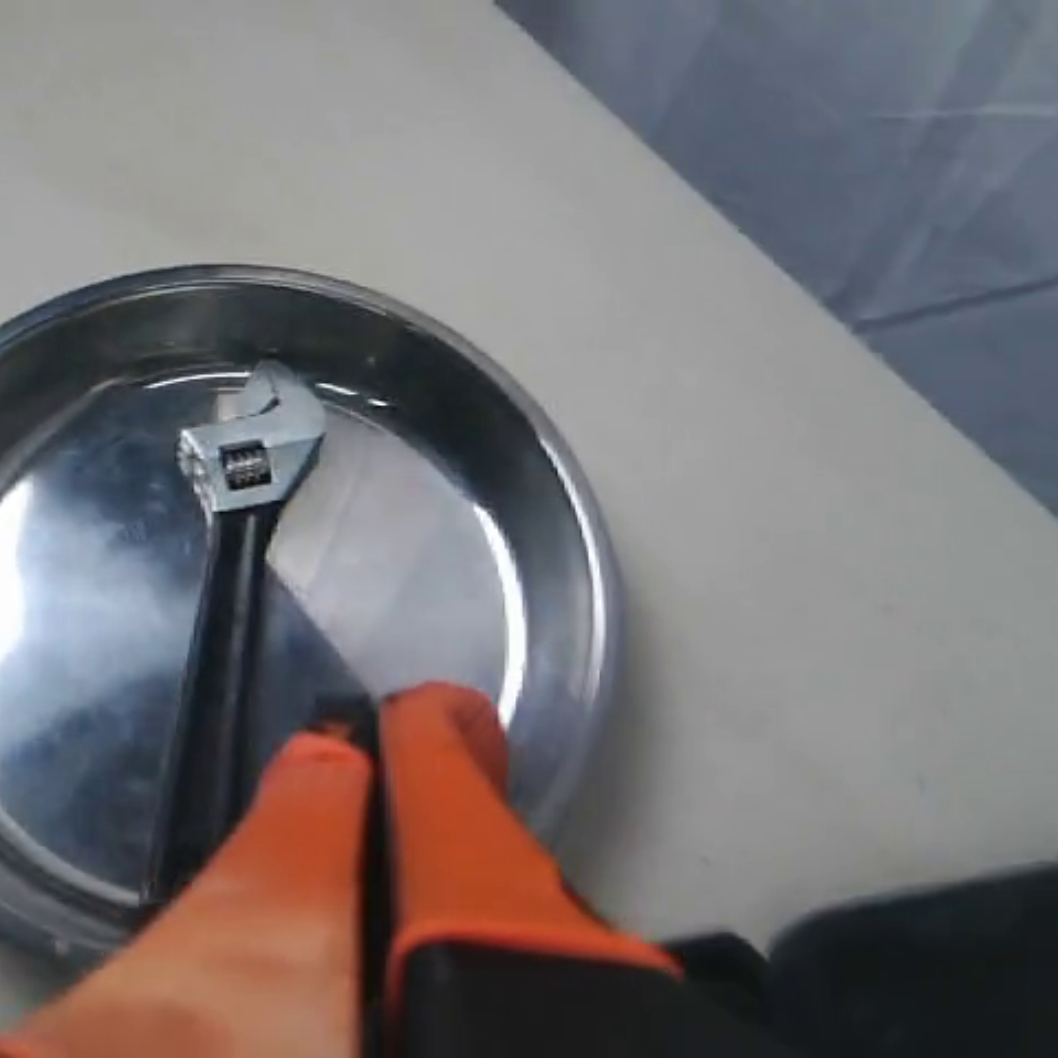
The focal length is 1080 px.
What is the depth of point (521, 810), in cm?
30.3
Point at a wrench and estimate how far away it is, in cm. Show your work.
Pixel: (232, 596)
Edges: (162, 903), (264, 363)
Apparent span = √((264 − 162)² + (903 − 363)²) = 550 px
Physical span ≈ 17.8 cm
Distance = focal length × physical span ÷ apparent span = 1080 × 17.8 ÷ 550 = 35.0 cm
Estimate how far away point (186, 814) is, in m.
0.310
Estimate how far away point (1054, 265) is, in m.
0.453
